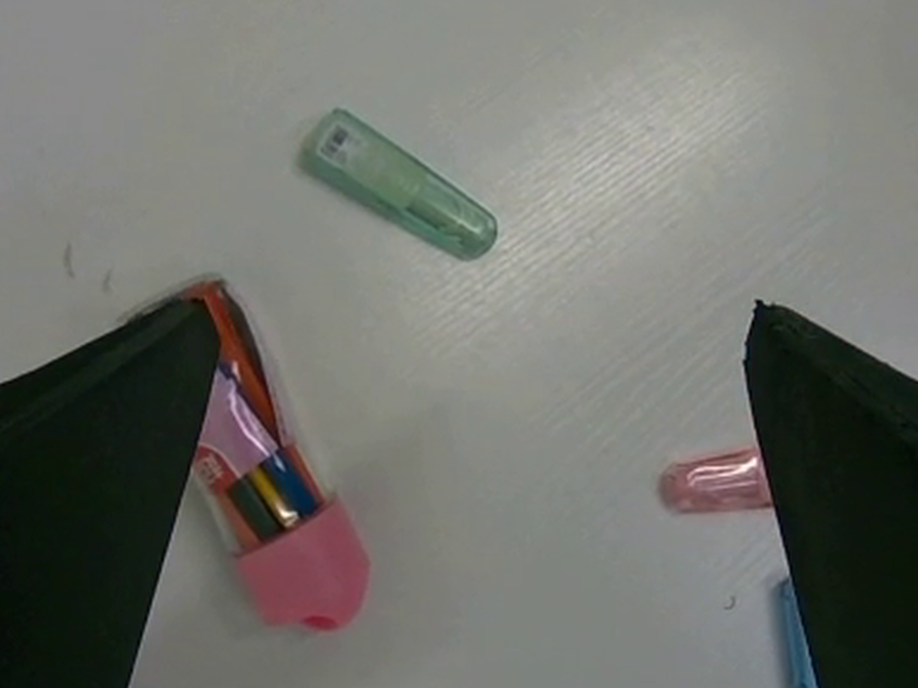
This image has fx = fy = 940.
If this photo were flipped vertically, would the pink capsule at <714, 479> appear on the left or right side of the gripper?
A) right
B) left
-> A) right
Along the camera's left-right direction, which way would the green capsule at <403, 184> have to move to get farther from the pink capsule at <714, 479>: left or right?
A) left
B) right
-> A) left
